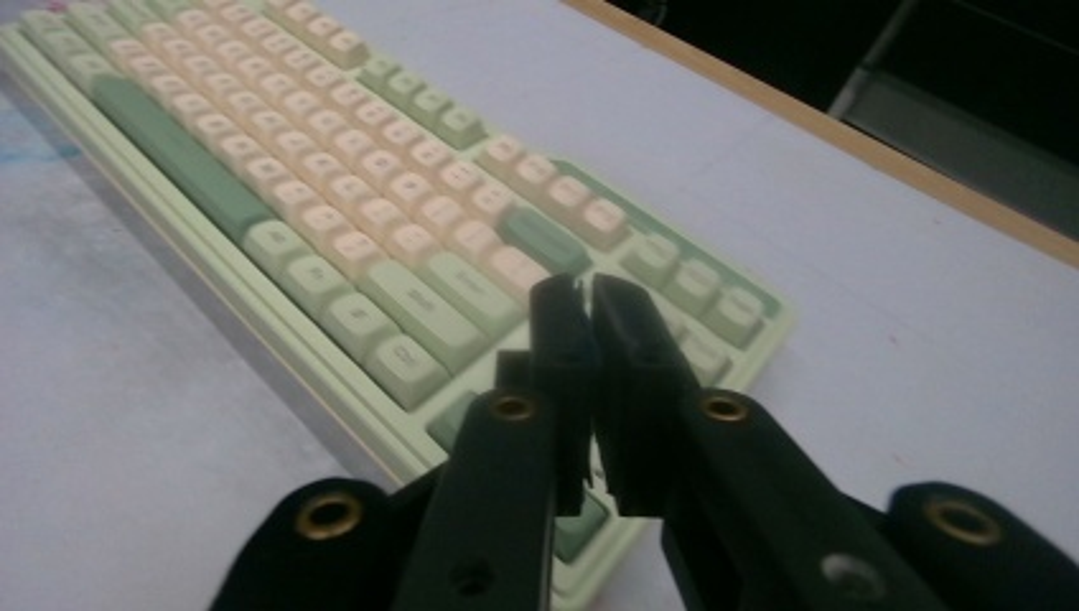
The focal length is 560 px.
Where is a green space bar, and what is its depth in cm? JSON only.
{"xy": [189, 164], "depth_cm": 21.5}
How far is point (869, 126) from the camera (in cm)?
147.6
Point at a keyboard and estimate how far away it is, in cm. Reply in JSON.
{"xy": [372, 222], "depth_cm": 21.1}
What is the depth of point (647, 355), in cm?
7.9
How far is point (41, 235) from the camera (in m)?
0.214
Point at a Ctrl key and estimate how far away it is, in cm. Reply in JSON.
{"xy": [403, 367], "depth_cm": 17.3}
